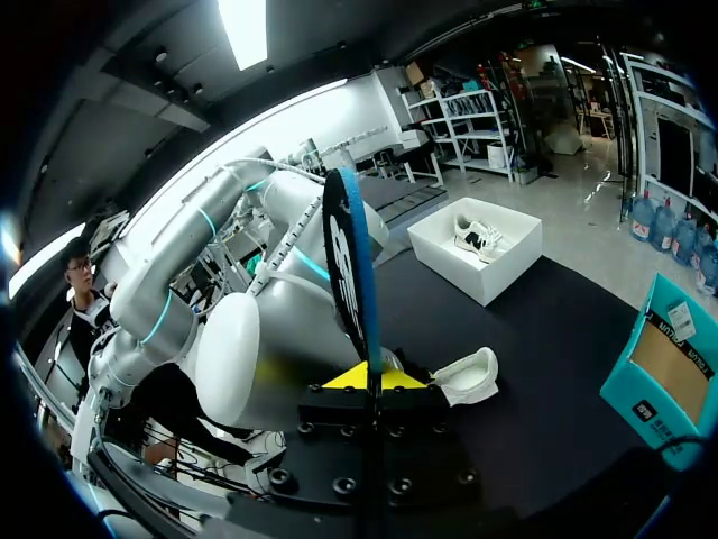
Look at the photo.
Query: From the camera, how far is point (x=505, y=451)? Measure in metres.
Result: In camera coordinates, point (x=505, y=451) has a depth of 0.31 m.
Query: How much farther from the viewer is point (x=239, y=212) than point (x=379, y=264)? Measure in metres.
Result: Point (x=239, y=212) is more remote from the camera than point (x=379, y=264) by 0.43 m.
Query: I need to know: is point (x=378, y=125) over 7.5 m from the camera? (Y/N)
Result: N
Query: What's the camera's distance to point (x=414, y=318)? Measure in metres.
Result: In this image, the depth of point (x=414, y=318) is roughly 0.70 m.
